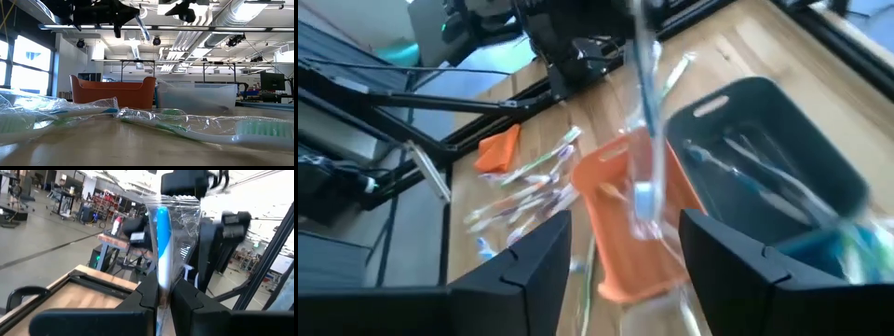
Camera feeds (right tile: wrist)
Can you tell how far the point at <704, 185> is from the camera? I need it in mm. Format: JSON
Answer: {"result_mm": 417}
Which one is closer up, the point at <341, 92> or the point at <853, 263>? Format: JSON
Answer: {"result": "point at <853, 263>"}
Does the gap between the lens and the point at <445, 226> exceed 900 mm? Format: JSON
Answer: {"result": false}
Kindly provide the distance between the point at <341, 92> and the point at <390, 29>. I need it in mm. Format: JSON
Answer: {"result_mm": 3319}
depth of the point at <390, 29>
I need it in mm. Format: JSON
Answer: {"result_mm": 3048}
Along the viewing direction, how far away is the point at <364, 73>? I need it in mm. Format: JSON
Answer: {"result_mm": 2646}
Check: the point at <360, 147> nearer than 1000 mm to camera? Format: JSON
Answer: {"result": false}
